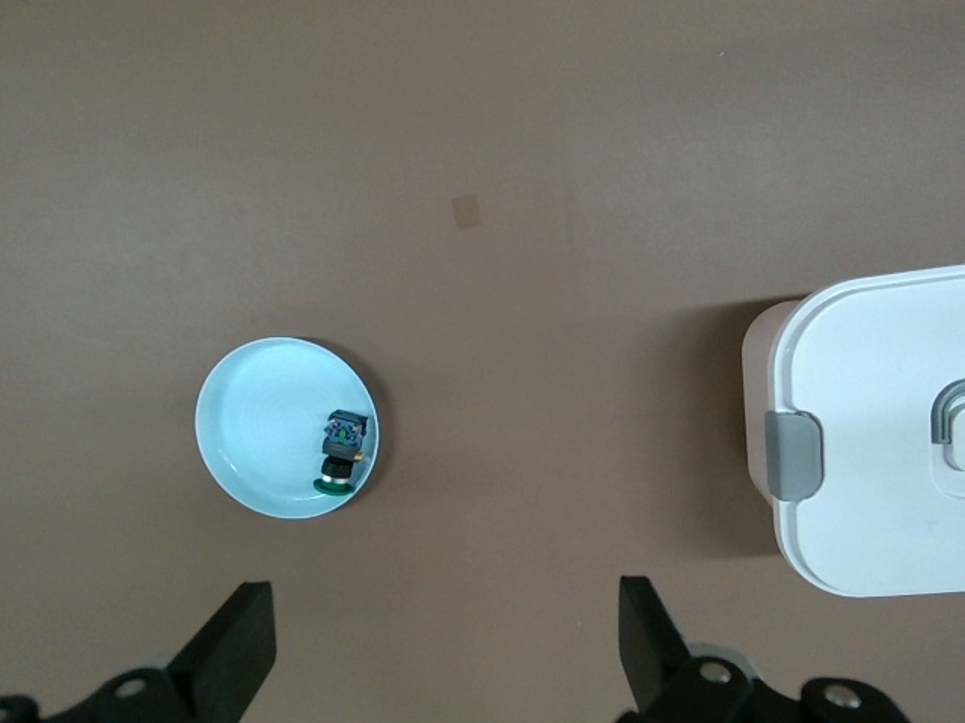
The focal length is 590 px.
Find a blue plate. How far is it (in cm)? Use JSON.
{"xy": [269, 395], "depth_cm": 58.7}
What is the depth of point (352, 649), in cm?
62.8
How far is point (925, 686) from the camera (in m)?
0.594
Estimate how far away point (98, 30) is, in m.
0.543
